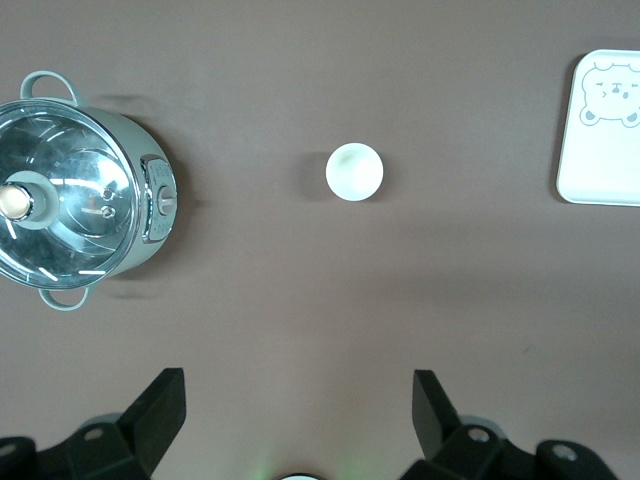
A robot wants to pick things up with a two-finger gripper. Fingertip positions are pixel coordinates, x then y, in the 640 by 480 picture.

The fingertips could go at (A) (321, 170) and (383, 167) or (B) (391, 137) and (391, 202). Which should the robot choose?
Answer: A

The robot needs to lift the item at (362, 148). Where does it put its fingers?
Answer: [[352, 139], [353, 203]]

